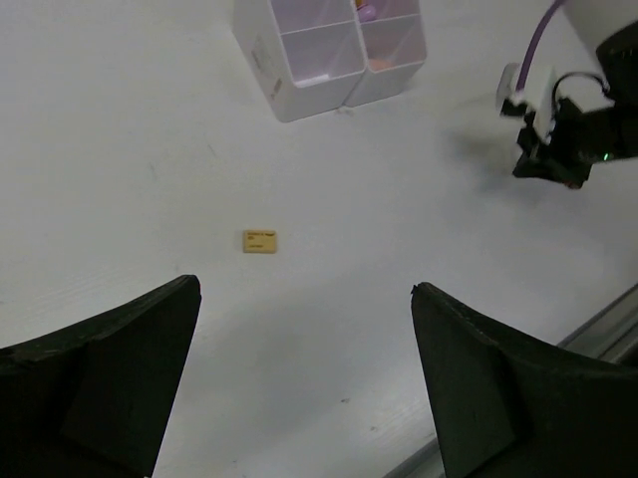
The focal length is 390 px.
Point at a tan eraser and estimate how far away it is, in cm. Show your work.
Location: (259, 240)
Opposite edges: (242, 241), (276, 241)
Size in pixels = 276 − 242 = 34 px
Physical size ≈ 3.4 cm
Distance = focal length × physical size ÷ size in pixels = 390 × 3.4 ÷ 34 = 39.0 cm
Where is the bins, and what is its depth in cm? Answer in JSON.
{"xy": [309, 92], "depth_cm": 41.2}
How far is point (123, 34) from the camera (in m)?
0.42
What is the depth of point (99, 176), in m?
0.37
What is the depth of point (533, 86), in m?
0.38
